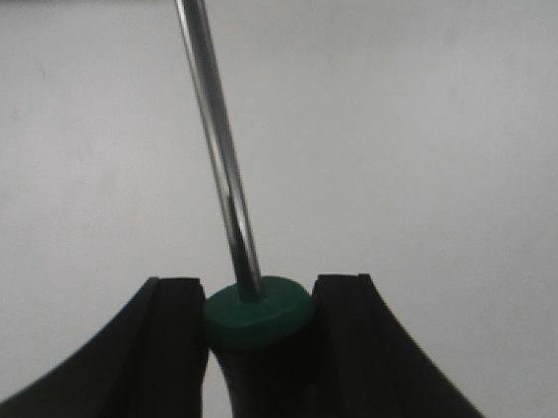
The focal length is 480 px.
The depth of the point at x=90, y=71 is 0.401 meters.
The depth of the point at x=24, y=89 is 0.391 meters.
The depth of the point at x=553, y=151 is 0.409 meters.
The depth of the point at x=167, y=351 is 0.085 meters.
